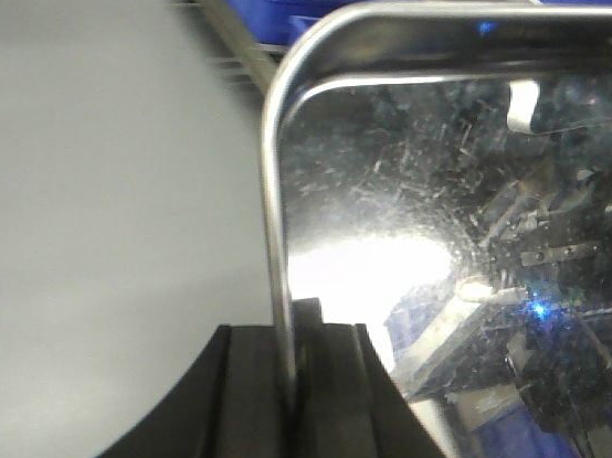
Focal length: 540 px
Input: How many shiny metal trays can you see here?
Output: One
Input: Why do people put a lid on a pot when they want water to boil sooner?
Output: The lid traps heat and steam, so the water warms up faster.
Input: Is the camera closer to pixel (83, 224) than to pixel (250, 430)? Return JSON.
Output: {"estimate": false}
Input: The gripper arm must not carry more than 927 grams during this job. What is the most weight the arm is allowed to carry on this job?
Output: The arm may carry at most 927 grams.
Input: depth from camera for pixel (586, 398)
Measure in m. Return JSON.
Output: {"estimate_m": 0.22}
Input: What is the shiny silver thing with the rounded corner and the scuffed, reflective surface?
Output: A metal tray
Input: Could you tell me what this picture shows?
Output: A close view of a scratched, reflective metal tray on a plain grey surface, with dark gripper parts at the bottom and blurry blue things at the top.
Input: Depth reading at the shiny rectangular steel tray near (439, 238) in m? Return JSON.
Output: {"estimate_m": 0.19}
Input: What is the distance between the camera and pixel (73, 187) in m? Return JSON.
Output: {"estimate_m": 1.54}
